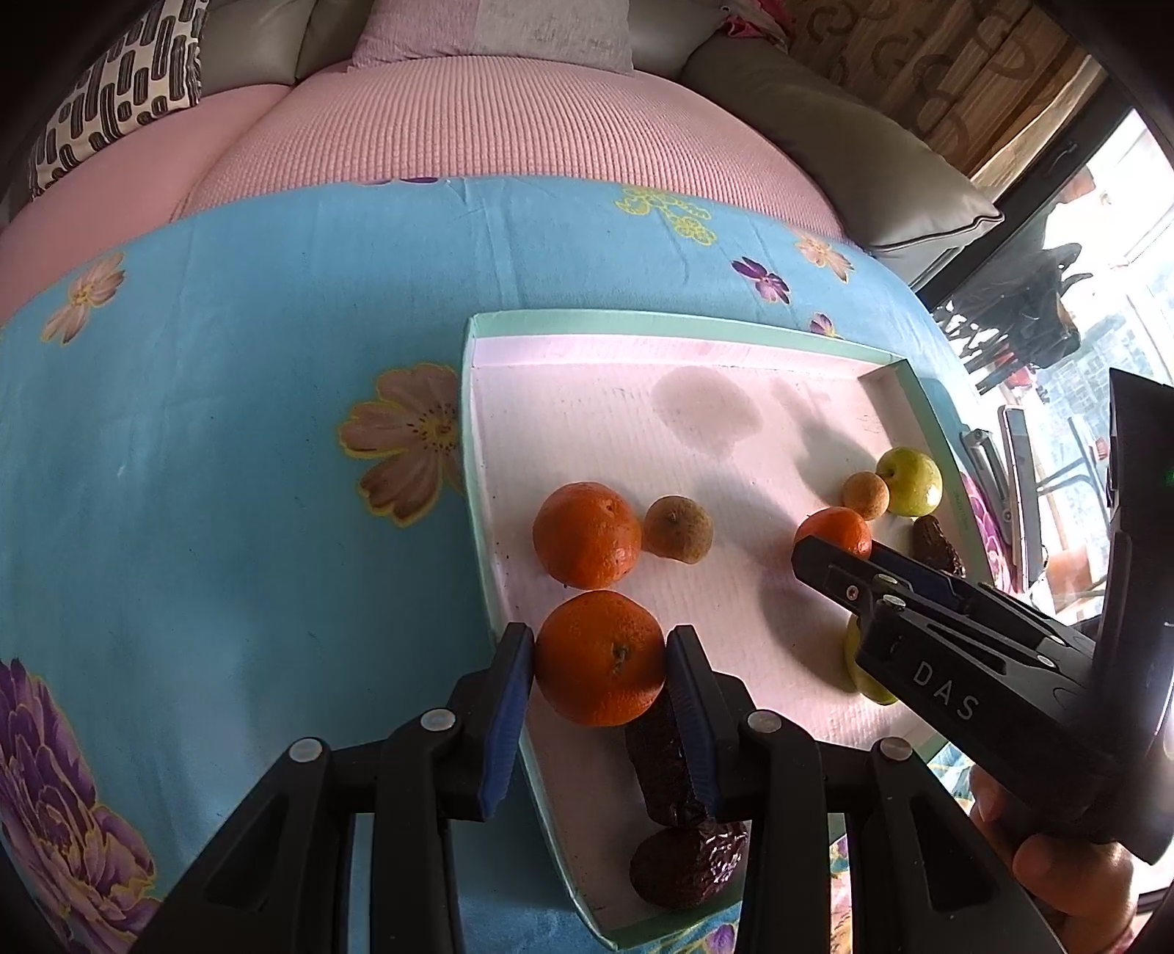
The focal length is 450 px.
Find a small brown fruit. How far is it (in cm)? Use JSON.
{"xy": [679, 527], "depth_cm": 15.5}
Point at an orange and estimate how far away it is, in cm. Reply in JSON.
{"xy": [600, 665], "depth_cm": 11.0}
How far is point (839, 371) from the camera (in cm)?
25.0
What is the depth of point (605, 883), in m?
0.123
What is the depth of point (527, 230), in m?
0.221
